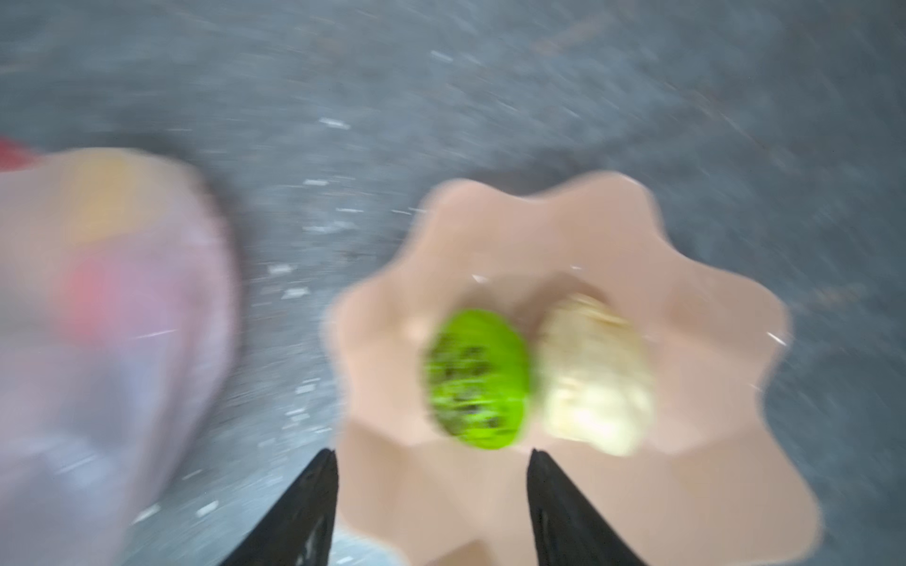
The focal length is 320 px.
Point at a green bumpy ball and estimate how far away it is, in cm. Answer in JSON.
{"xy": [478, 380], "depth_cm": 16.8}
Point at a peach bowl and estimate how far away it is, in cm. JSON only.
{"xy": [710, 303], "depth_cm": 18.2}
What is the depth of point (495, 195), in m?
0.213
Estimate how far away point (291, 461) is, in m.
0.247
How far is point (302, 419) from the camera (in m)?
0.250
